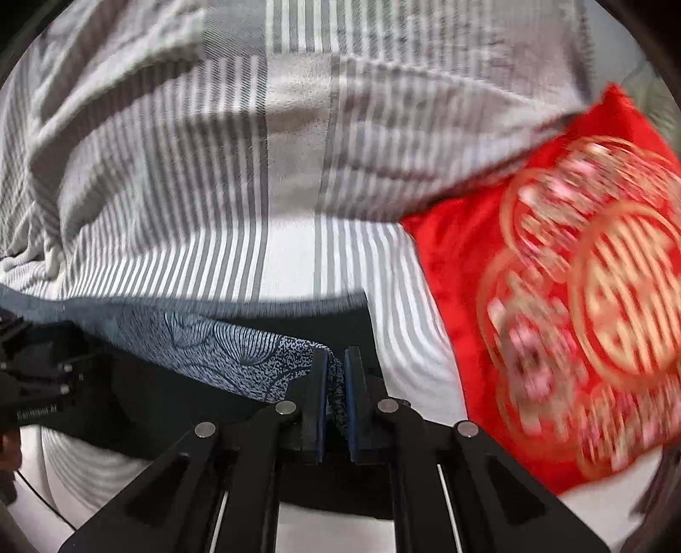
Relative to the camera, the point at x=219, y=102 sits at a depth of 14.7 centimeters.
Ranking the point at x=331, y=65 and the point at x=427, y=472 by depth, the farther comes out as the point at x=331, y=65.
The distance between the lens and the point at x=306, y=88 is 15.0 centimeters.
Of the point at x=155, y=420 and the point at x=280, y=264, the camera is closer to the point at x=155, y=420.
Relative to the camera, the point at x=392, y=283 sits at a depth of 25.2 centimeters.
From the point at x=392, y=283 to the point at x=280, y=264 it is 11.2 centimeters.
